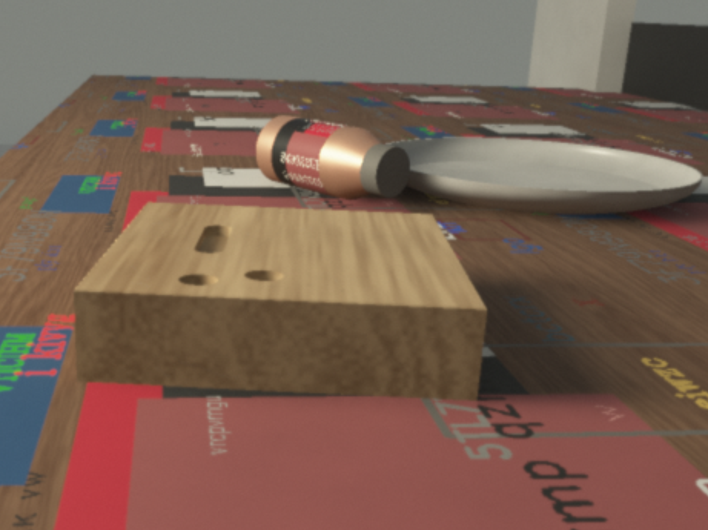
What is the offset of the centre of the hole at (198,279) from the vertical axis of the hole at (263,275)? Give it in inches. approx. 0.9 inches
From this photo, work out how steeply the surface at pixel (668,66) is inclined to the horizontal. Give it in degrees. approx. 90°
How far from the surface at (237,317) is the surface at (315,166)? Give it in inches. approx. 11.7 inches
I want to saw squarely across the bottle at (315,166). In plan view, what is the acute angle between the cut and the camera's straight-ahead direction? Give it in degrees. approx. 45°
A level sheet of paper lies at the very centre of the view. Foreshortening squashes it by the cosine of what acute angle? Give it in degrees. approx. 75°
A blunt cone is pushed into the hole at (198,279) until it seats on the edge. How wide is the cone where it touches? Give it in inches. approx. 0.5 inches
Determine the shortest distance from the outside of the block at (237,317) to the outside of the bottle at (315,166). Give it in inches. approx. 5.5 inches
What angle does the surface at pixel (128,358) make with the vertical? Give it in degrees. approx. 0°
